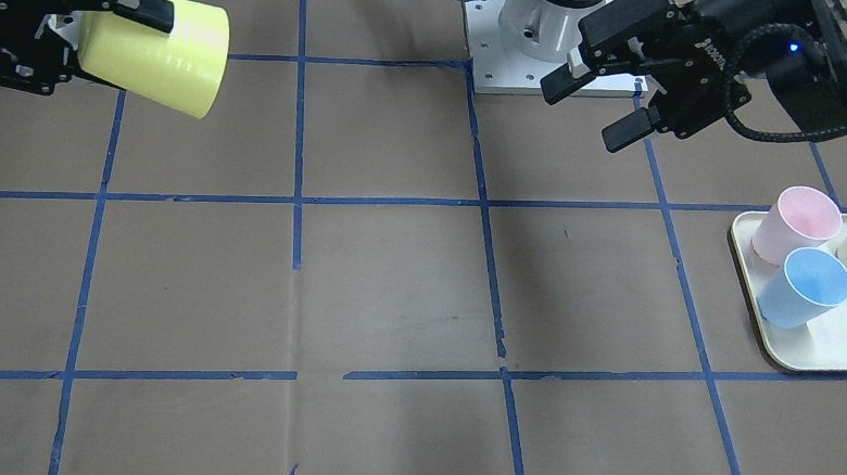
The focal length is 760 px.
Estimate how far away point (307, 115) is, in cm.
103.3
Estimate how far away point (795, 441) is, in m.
0.84
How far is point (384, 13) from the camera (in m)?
1.14
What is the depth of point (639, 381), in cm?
86.9
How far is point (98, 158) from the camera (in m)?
0.99
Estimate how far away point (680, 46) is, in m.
0.50
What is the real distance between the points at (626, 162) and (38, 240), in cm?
77.1
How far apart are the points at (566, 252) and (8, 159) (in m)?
0.72
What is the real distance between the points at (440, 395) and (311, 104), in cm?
44.4
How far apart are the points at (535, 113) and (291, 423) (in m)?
0.55
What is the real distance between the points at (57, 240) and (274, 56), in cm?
40.1
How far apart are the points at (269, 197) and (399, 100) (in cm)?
24.0
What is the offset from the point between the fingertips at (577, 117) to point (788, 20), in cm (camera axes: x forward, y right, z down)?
-11.4, 9.4, -3.7
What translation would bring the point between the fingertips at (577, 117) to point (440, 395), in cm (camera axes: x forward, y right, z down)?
27.6, -7.2, 25.8
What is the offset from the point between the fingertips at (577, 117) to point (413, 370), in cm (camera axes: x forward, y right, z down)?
29.0, -10.2, 23.2
